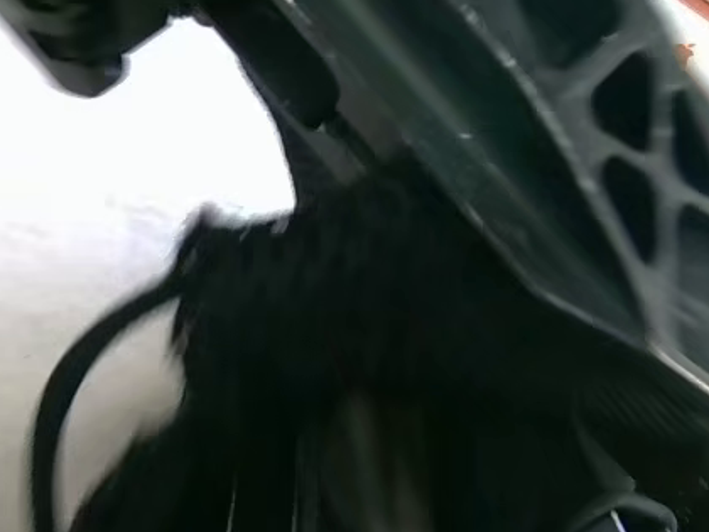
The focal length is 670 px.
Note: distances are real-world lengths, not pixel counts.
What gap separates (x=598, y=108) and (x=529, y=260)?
0.016m

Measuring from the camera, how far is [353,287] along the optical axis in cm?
6.5

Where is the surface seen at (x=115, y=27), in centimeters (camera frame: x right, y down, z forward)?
(-2.6, -2.6, 7.3)

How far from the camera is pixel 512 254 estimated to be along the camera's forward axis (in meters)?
0.062

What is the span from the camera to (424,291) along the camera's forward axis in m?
0.064

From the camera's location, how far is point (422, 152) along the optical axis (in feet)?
0.202

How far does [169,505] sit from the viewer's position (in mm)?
62

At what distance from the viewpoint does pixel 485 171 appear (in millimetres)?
60

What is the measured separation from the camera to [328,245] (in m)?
0.065

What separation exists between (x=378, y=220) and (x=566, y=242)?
17 millimetres

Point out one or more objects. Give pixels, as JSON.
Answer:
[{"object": "dark pouch", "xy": [458, 316]}]

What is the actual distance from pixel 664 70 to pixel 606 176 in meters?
0.012

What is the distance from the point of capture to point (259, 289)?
0.067 m

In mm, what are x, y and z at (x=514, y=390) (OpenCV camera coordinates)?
(16, 12, 67)
